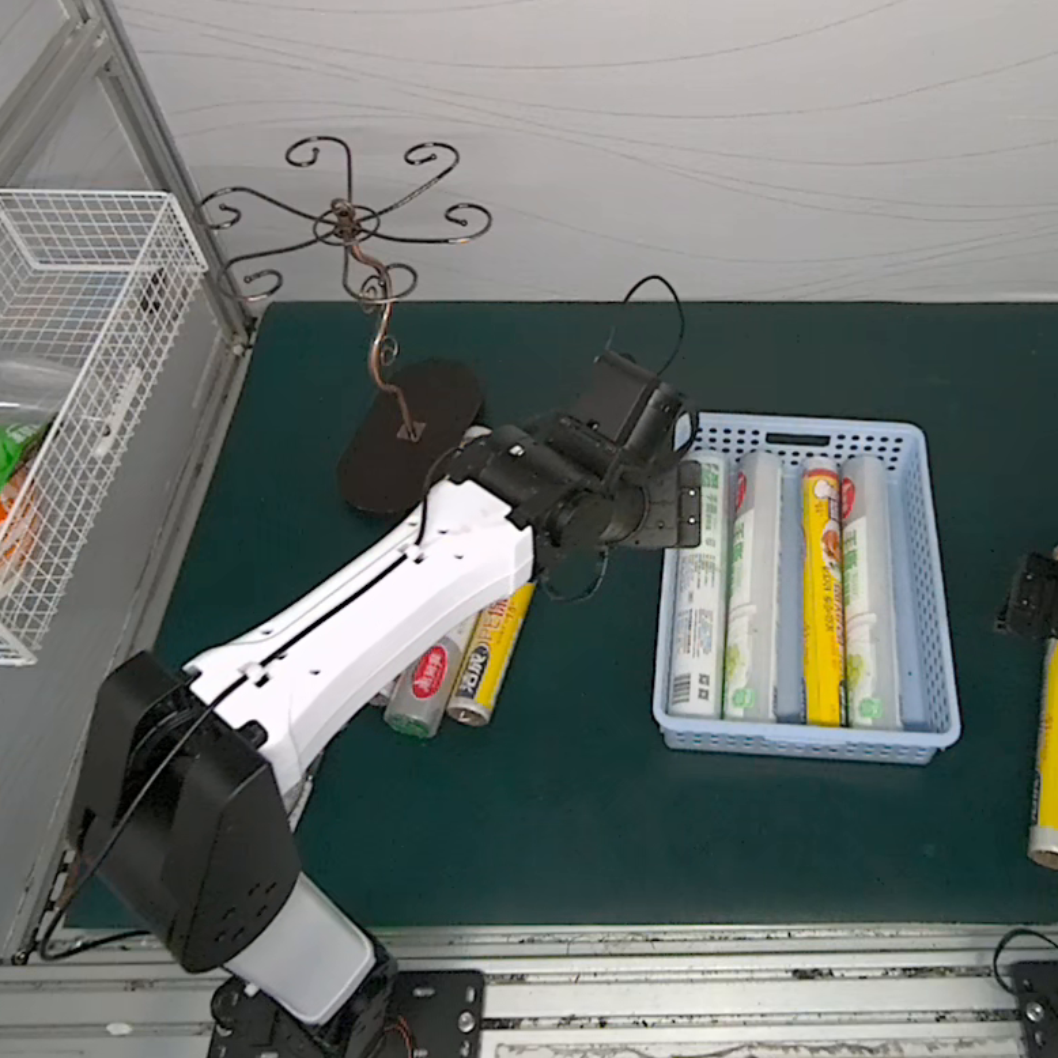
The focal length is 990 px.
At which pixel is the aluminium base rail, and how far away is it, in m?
(551, 1030), 0.756 m
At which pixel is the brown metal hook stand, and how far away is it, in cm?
(399, 206), 88.2 cm
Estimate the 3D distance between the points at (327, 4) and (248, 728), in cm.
75.2
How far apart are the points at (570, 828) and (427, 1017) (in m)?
0.171
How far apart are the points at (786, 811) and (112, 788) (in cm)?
56.6
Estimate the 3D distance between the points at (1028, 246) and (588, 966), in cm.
91.0
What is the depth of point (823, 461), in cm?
105.2
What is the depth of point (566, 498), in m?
0.568
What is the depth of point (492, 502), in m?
0.553
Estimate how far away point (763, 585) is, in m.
0.950
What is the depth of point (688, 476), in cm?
76.5
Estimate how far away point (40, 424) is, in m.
0.619
